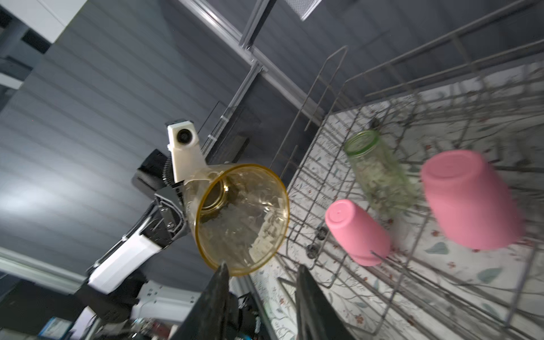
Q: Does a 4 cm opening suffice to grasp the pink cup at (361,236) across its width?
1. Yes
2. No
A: 2
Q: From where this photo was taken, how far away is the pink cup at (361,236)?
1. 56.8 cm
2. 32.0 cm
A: 2
